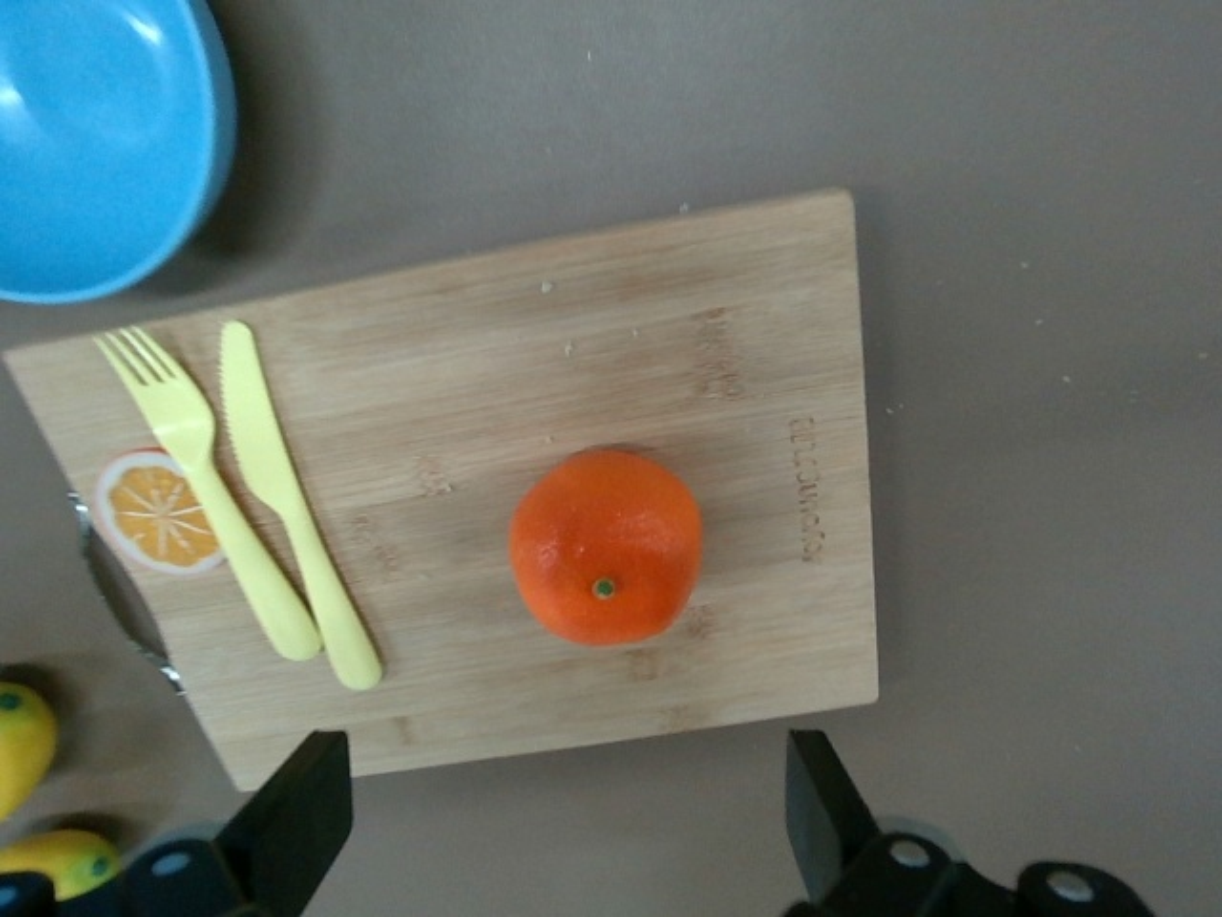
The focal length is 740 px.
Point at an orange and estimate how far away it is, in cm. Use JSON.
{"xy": [604, 535], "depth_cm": 26.1}
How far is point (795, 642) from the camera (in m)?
0.342
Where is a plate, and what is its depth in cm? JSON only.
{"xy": [117, 86], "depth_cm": 24.8}
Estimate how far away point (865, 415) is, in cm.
31.2
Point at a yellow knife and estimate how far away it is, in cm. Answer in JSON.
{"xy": [256, 438], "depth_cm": 29.5}
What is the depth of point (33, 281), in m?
0.242
